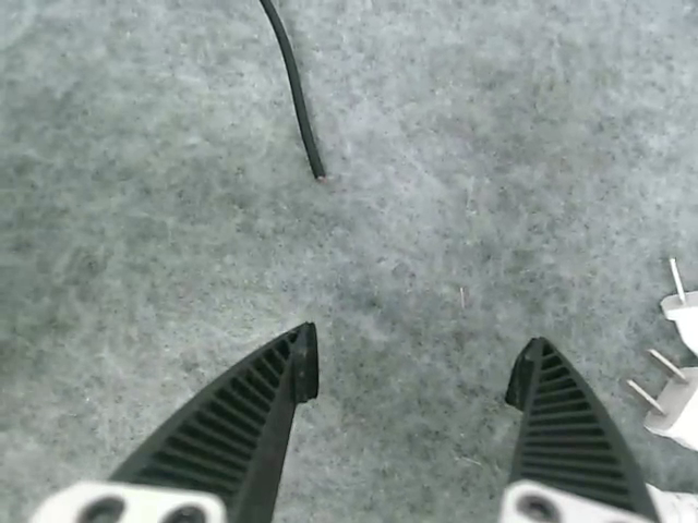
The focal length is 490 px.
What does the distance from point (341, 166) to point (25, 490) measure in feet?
0.428

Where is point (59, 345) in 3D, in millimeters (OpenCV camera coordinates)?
(-86, 24, 142)

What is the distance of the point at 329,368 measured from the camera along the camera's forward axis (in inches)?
5.86

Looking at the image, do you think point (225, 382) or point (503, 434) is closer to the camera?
point (225, 382)

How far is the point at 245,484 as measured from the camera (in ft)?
0.268

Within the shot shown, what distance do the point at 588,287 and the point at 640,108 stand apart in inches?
2.69

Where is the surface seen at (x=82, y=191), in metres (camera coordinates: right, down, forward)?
(-0.084, -0.021, 0.150)

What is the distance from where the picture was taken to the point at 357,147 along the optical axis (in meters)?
0.161

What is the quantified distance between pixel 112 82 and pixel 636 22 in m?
0.184

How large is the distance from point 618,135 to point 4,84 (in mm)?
202

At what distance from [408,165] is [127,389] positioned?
0.359 feet

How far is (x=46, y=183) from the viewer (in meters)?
0.149

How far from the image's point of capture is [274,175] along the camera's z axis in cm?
15.7

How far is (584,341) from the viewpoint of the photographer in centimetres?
15.8

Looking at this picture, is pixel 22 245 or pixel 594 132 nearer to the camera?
pixel 22 245

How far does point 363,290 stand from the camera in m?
0.154

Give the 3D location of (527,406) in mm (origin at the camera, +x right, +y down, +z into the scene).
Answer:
(34, 30, 100)

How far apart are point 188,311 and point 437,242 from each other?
0.263ft

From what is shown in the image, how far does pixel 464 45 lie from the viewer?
171mm

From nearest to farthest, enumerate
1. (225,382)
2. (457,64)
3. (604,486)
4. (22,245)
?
(604,486), (225,382), (22,245), (457,64)

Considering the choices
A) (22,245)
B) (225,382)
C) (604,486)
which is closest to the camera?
(604,486)

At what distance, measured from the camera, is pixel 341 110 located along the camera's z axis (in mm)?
163

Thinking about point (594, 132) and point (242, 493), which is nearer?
point (242, 493)
